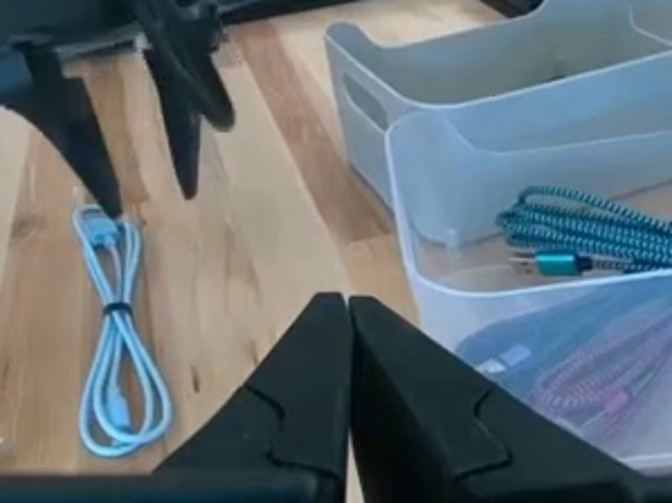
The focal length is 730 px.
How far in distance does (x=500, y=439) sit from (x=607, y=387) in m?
0.177

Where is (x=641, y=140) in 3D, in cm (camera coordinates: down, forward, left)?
(-5.4, 36.2, -14.7)

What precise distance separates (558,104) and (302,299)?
0.147 metres

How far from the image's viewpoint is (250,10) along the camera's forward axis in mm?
674

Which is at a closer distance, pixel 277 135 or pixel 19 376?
pixel 19 376

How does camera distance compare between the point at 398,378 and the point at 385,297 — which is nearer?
the point at 398,378

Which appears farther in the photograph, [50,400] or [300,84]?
[300,84]

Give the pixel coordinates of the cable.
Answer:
(115,351)

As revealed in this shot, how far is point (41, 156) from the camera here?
0.492 meters

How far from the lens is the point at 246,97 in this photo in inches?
21.17

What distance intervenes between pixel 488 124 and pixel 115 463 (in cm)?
21.0

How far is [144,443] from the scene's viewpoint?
0.941ft

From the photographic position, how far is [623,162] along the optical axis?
1.209ft

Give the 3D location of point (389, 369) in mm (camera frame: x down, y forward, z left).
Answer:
(13, 82, -6)

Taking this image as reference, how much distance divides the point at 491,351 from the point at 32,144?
0.404 m

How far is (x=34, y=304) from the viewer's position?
1.187ft

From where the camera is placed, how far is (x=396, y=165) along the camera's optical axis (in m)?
0.325

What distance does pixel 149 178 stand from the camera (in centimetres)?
45.3
